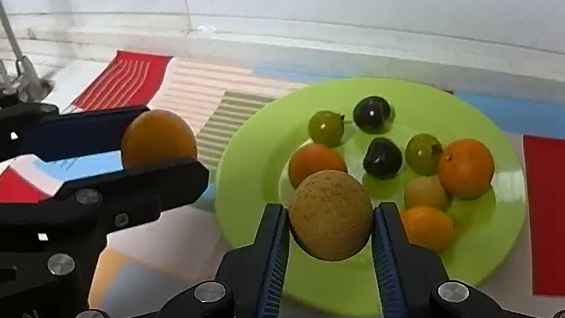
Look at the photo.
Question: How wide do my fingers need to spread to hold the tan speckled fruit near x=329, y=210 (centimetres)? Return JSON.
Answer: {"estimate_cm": 2.3}

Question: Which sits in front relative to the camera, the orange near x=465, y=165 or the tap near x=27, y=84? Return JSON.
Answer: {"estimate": "orange"}

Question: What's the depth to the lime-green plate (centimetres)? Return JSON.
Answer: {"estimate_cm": 28.6}

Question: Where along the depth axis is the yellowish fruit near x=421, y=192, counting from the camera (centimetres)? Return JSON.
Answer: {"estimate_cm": 25.1}

